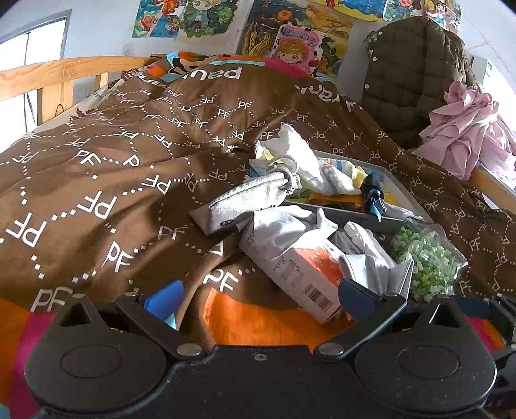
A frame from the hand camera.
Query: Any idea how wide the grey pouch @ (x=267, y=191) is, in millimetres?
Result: 30
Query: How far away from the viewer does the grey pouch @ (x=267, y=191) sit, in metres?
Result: 0.26
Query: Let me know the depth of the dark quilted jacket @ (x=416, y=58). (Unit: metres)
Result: 0.62
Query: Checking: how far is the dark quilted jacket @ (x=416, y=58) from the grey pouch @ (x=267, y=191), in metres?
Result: 0.92
